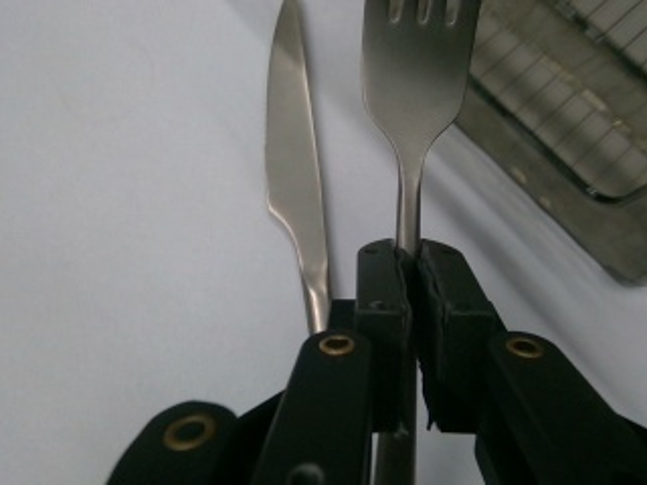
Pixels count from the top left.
### What depth would a depth sensor at the camera report for the metal fork at (417, 69) in mm? Tell me briefly.
Looks like 80 mm.

### What's the 3D distance the metal fork at (417, 69) to the spot at (346, 168) in mm? Answer in a sentence.
The distance is about 92 mm.

### Compute the depth of the spot at (346, 168) in camera coordinates. In mm, please. Tell me briefly.
About 171 mm.

